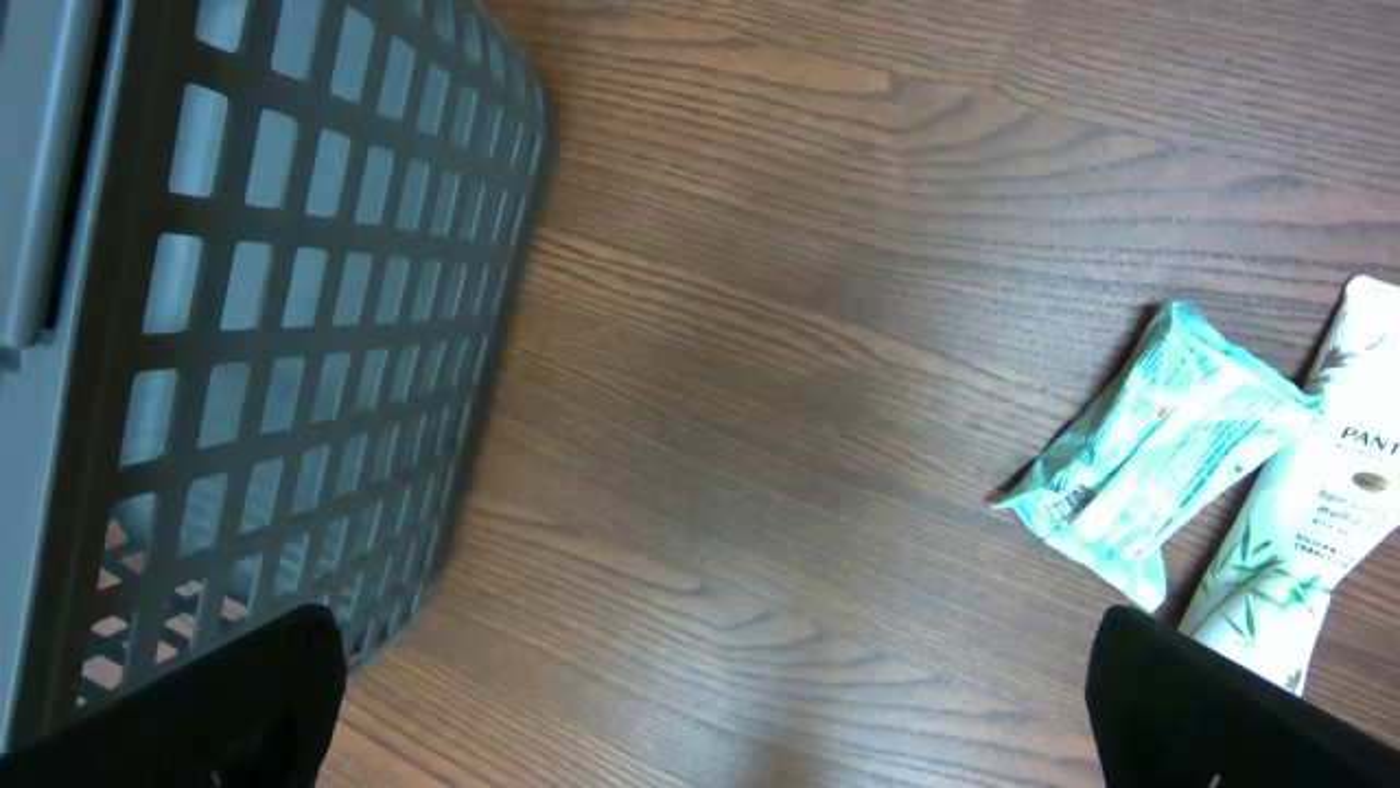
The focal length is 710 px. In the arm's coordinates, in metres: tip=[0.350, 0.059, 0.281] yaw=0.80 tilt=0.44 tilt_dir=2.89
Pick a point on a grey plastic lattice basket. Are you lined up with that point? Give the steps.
Grey plastic lattice basket: pixel (302, 141)
Where the gripper would land: (824, 418)
Offset right in the image ≈ -0.136 m
Offset up in the image ≈ 0.095 m
Image right, in the arm's axes = (cos(yaw), sin(yaw)) = (cos(0.80), sin(0.80)) = (0.697, 0.717)
Image up, in the arm's axes = (-sin(yaw), cos(yaw)) = (-0.717, 0.697)
Move = offset right × image right + offset up × image up = -0.136 × (0.697, 0.717) + 0.095 × (-0.717, 0.697) = (-0.163, -0.031) m
New position = tip + move = (0.350, 0.059) + (-0.163, -0.031) = (0.187, 0.028) m
Distance to move = √((-0.163)² + (-0.031)²) = 0.166 m
Lined up (within 0.02 m)? 0.166 ≥ 0.02, so no
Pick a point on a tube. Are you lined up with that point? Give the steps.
Tube: pixel (1320, 515)
Where the gripper would land: (824, 418)
Offset right in the image ≈ 0.207 m
Offset up in the image ≈ -0.029 m
Image right, in the arm's axes = (cos(yaw), sin(yaw)) = (cos(0.80), sin(0.80)) = (0.697, 0.717)
Image up, in the arm's axes = (-sin(yaw), cos(yaw)) = (-0.717, 0.697)
Move = offset right × image right + offset up × image up = 0.207 × (0.697, 0.717) + (-0.029) × (-0.717, 0.697) = (0.165, 0.128) m
New position = tip + move = (0.350, 0.059) + (0.165, 0.128) = (0.515, 0.187) m
Distance to move = √(0.165² + 0.128²) = 0.209 m
Lined up (within 0.02 m)? 0.209 ≥ 0.02, so no
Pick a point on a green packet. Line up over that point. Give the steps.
Green packet: pixel (1197, 412)
Where the gripper would land: (824, 418)
Offset right in the image ≈ 0.163 m
Offset up in the image ≈ 0.012 m
Image right, in the arm's axes = (cos(yaw), sin(yaw)) = (cos(0.80), sin(0.80)) = (0.697, 0.717)
Image up, in the arm's axes = (-sin(yaw), cos(yaw)) = (-0.717, 0.697)
Move = offset right × image right + offset up × image up = 0.163 × (0.697, 0.717) + 0.012 × (-0.717, 0.697) = (0.105, 0.125) m
New position = tip + move = (0.350, 0.059) + (0.105, 0.125) = (0.455, 0.184) m
Distance to move = √(0.105² + 0.125²) = 0.163 m
Lined up before the move (within 0.02 m)? 0.163 ≥ 0.02, so no
